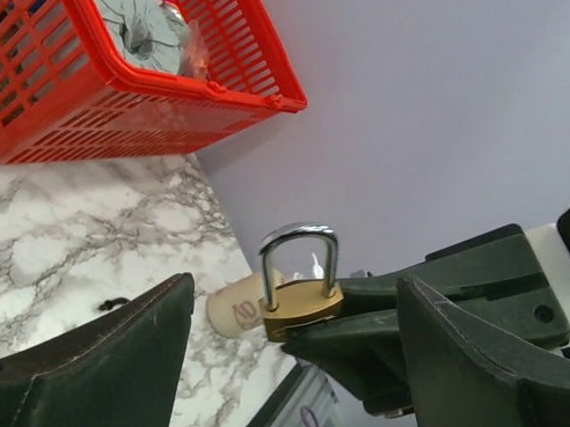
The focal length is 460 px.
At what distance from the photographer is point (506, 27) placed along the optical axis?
66.4 cm

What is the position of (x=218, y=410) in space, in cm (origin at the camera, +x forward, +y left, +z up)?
(63.6, 9.4, -27.8)

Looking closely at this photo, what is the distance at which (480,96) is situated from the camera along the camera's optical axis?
69.5 cm

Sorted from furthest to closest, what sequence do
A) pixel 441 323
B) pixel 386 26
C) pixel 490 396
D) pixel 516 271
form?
pixel 386 26
pixel 516 271
pixel 441 323
pixel 490 396

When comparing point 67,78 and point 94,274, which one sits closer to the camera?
point 67,78

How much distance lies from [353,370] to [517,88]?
62.9 cm

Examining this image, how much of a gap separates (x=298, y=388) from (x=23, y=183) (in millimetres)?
561

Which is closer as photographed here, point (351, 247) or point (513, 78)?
point (513, 78)

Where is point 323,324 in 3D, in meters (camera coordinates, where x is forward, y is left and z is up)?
(0.169, -0.015, -0.042)

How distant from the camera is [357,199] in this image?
0.805 m

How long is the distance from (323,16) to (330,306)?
71.8 centimetres

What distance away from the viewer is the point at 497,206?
0.710 metres

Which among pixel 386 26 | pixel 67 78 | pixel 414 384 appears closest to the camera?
pixel 414 384

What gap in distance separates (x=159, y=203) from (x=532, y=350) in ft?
2.265

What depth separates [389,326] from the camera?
17.6cm

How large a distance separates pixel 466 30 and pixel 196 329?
61.1 centimetres

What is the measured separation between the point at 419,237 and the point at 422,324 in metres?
0.692

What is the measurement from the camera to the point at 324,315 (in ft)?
0.551

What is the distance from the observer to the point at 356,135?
78.7cm

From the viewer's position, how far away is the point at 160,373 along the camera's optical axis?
0.117 m

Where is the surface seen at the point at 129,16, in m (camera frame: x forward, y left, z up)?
(0.430, 0.143, 0.181)

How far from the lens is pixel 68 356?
0.083 meters

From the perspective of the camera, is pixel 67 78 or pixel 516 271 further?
pixel 67 78
